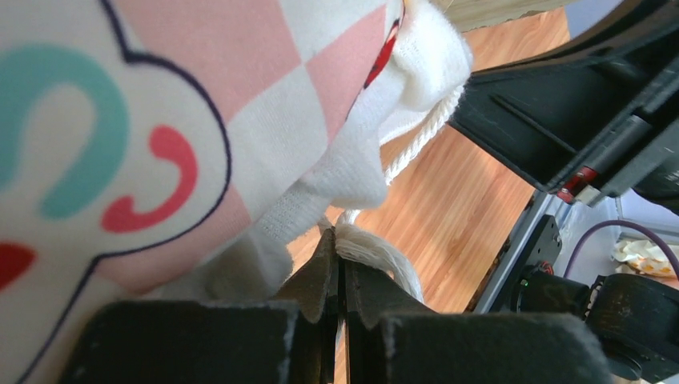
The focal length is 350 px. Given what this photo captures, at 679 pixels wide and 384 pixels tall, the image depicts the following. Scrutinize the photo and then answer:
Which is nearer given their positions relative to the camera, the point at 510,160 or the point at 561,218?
the point at 510,160

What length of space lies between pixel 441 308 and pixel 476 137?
8.00 inches

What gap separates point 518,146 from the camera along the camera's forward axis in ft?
0.587

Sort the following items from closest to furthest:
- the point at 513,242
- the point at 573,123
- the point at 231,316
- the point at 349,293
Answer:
the point at 231,316, the point at 349,293, the point at 573,123, the point at 513,242

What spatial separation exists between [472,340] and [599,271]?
0.709 metres

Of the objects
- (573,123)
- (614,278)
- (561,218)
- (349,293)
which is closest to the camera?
(349,293)

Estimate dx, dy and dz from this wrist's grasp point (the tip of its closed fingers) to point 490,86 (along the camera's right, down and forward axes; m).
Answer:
(0.073, -0.071, 0.022)

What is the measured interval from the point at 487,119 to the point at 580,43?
0.057 m

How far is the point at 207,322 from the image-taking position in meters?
0.032

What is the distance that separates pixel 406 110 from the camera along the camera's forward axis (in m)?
0.093

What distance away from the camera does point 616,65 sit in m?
0.147

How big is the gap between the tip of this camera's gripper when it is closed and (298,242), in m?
0.077

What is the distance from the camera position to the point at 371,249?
0.344 ft

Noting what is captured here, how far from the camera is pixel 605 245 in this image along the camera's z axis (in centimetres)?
58.7

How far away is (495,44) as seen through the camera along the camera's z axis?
315 millimetres

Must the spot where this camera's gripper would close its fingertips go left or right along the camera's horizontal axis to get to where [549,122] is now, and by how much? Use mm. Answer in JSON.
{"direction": "right", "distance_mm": 102}

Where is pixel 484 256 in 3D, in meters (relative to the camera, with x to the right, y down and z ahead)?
(0.145, 0.064, 0.363)

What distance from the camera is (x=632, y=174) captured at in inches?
6.10

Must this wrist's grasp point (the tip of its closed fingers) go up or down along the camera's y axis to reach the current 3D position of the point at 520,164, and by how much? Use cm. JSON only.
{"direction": "up", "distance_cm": 3.4}

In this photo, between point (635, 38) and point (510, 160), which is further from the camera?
point (510, 160)

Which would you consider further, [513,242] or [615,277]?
[513,242]

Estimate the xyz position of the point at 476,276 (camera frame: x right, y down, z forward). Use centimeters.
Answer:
(13.7, 8.5, 36.0)

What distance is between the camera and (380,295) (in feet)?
0.261

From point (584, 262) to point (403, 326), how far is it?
0.628m

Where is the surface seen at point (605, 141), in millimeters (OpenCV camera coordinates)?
(119, -25, 157)

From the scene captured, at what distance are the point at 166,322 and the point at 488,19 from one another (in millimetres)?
111

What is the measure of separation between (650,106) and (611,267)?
24.61 inches
